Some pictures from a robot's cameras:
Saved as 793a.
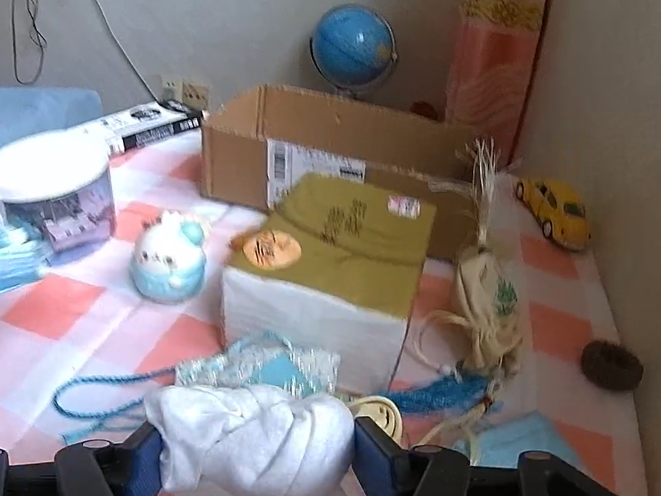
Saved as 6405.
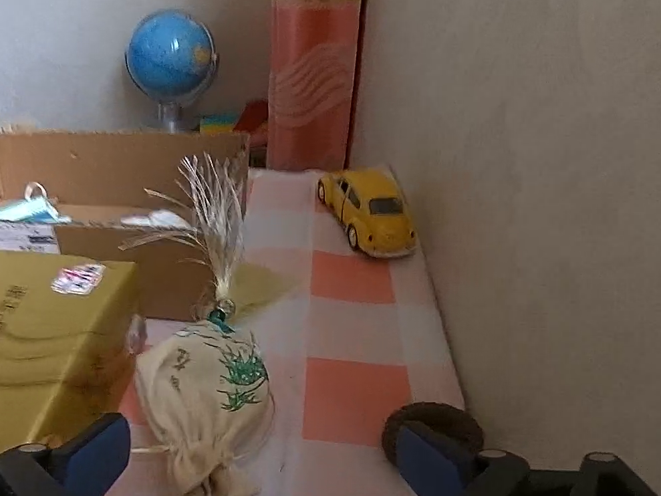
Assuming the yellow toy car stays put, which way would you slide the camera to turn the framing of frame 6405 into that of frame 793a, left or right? left
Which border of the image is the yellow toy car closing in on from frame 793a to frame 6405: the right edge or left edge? left edge
